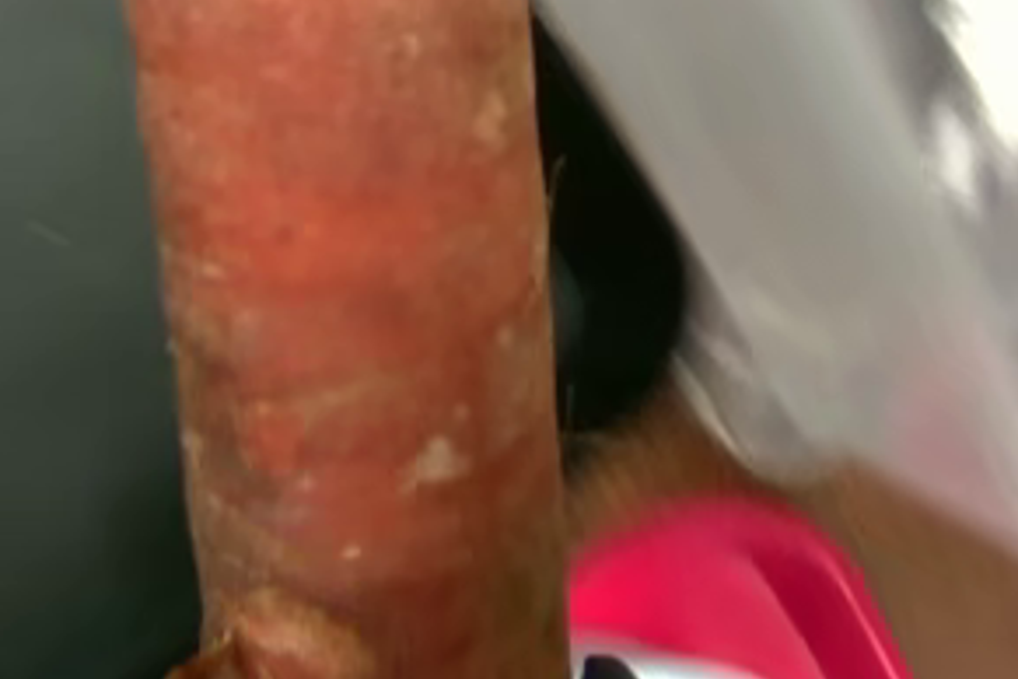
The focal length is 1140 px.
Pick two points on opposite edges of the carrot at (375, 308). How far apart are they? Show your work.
Physical size ≈ 2.5 cm
Edge pixels: (173, 326), (542, 295)
Apparent size = √((542 − 173)² + (326 − 295)²) = 370 px
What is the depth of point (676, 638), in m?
0.271
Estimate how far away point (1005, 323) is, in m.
0.290
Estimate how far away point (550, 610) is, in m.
0.079
